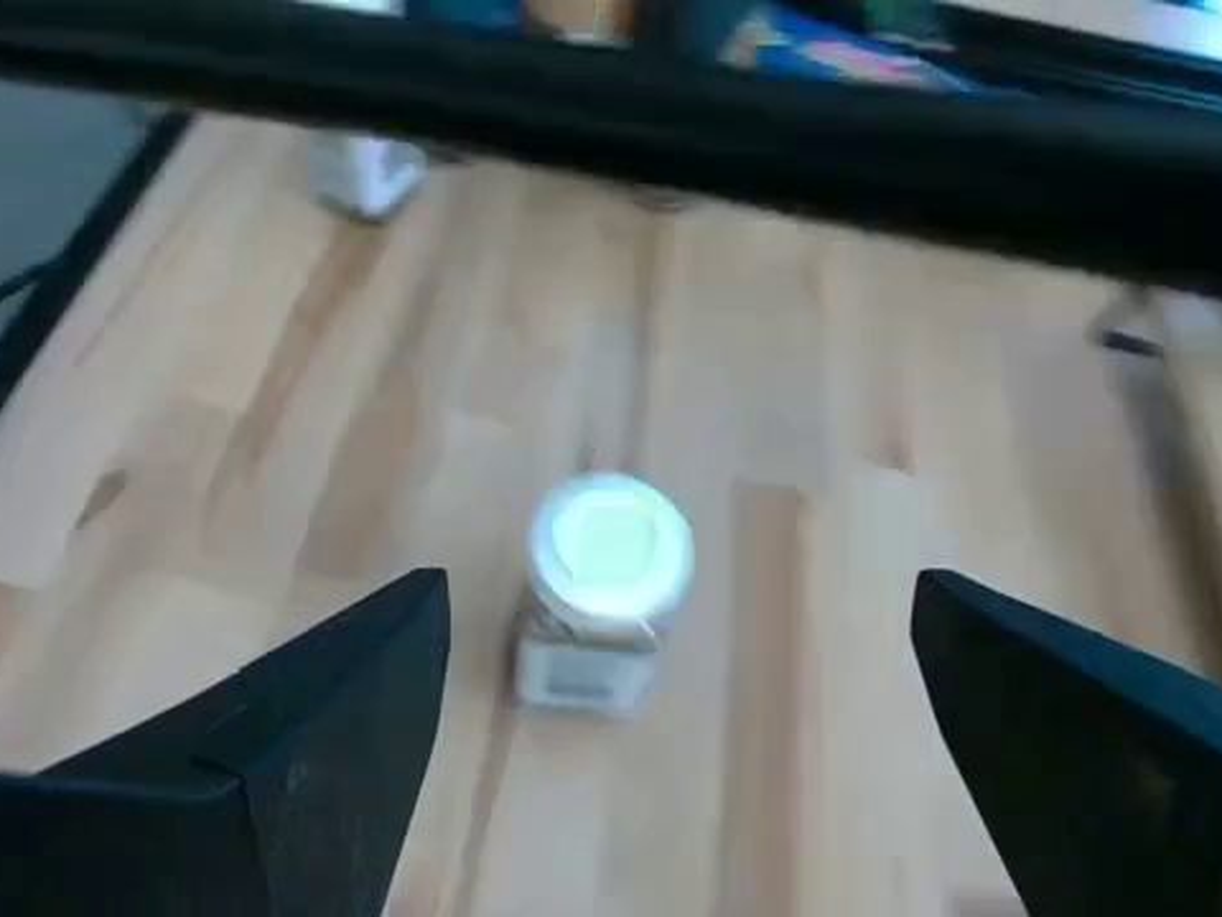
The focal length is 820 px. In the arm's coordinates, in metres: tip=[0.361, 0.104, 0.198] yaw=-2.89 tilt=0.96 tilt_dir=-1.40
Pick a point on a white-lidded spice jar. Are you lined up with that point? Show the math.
White-lidded spice jar: pixel (612, 543)
Spot straight below the gripper: (564, 856)
Gap right in the picture ≈ 0.002 m
Gap up in the picture ≈ 0.065 m
Picture right, in the arm's axes = (cos(yaw), sin(yaw)) = (cos(-2.89), sin(-2.89)) = (-0.969, -0.249)
Picture up, in the arm's axes = (-sin(yaw), cos(yaw)) = (0.249, -0.969)
Move = gap right * picture right + gap up * picture up = 0.002 * (-0.969, -0.249) + 0.065 * (0.249, -0.969) = (0.014, -0.063) m
Target = tip + move = (0.361, 0.104) + (0.014, -0.063) = (0.375, 0.041) m
Length of the move = sqrt(0.014^2 + (-0.063)^2) = 0.065 m
Lined up (within 0.02 m)? 0.065 >= 0.02, so no
